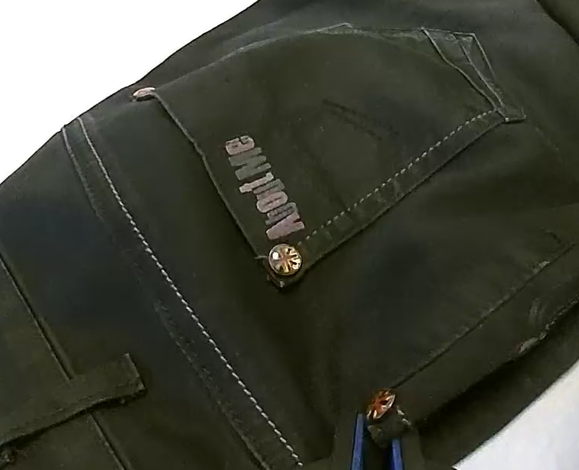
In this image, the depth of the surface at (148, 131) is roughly 170 millimeters.
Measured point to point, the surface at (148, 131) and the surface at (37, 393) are 98 millimeters apart.
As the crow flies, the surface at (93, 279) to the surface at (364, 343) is 90 millimeters.
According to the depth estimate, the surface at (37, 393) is 128 millimeters from the camera.
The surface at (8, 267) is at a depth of 156 millimeters.
